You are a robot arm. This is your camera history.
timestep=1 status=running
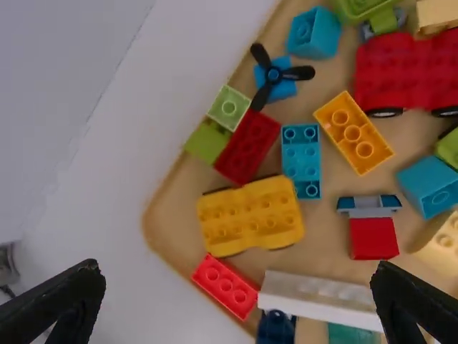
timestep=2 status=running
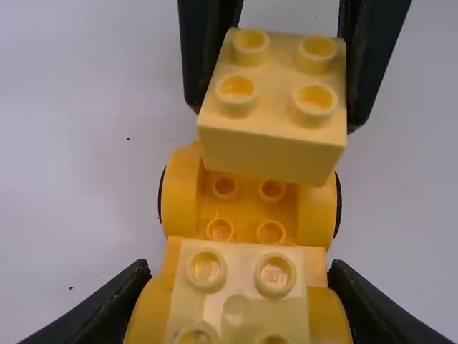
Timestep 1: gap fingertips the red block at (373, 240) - 163 mm.
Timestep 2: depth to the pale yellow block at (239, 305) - 65 mm.
